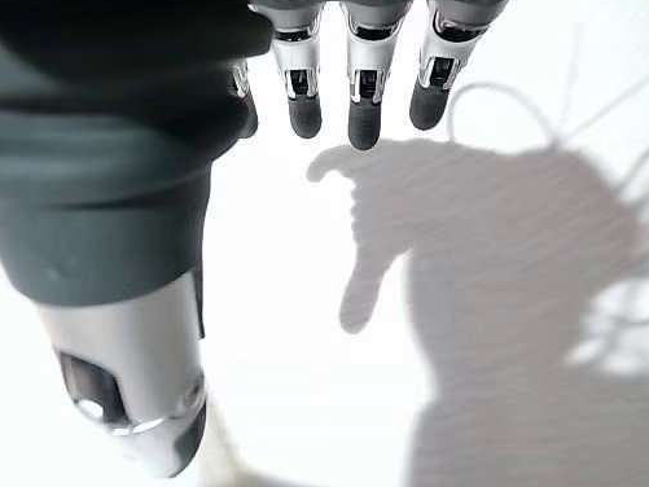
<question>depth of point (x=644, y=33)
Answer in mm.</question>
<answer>315 mm</answer>
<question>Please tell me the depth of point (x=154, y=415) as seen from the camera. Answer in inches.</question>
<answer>2.9 in</answer>
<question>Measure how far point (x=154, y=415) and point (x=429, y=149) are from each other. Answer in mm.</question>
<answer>262 mm</answer>
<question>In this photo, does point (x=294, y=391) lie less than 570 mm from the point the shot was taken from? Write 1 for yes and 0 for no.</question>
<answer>1</answer>
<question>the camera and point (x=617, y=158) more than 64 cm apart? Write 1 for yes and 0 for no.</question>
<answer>0</answer>
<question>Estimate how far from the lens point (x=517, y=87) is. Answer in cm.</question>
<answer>30.3 cm</answer>
